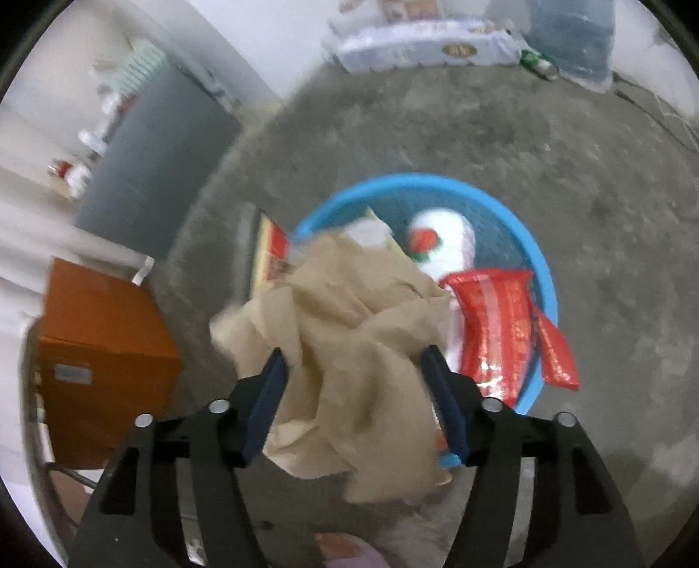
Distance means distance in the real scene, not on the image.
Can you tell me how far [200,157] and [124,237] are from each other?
35.6 cm

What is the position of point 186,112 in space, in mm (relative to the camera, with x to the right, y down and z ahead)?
(-520, -572, 572)

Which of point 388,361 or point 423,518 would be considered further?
point 423,518

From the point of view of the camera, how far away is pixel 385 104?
0.59m

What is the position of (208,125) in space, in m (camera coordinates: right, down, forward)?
(-0.475, -0.561, 0.662)

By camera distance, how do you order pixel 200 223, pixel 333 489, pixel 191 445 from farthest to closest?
pixel 200 223
pixel 333 489
pixel 191 445

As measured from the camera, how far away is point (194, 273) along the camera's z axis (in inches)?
26.26

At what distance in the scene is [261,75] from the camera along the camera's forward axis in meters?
0.63

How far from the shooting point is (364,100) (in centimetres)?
62.1

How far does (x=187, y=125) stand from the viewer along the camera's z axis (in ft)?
1.97

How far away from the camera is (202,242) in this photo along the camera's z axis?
0.69m

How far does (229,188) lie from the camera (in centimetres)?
71.8

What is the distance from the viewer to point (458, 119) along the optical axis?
49.2 centimetres

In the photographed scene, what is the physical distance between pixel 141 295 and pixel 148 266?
0.412ft

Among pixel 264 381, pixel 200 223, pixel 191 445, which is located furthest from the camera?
pixel 200 223

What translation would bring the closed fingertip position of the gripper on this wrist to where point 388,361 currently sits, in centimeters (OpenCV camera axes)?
(1.3, -1.0, -2.4)

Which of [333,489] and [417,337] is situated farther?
[333,489]

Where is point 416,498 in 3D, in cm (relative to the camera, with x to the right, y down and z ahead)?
(9.9, 31.6, 32.8)

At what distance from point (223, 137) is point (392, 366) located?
965mm

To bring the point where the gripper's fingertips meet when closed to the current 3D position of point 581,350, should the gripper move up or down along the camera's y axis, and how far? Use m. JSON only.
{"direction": "down", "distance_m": 0.046}

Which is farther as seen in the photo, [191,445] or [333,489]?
[333,489]

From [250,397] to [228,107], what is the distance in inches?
43.63

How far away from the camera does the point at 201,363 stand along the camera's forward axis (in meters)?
0.57

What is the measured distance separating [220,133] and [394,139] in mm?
606

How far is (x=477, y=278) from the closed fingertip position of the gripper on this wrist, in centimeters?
10.8

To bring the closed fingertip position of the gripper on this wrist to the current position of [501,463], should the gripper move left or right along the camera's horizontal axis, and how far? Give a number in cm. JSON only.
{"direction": "right", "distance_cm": 3.5}

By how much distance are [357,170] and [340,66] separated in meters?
0.64
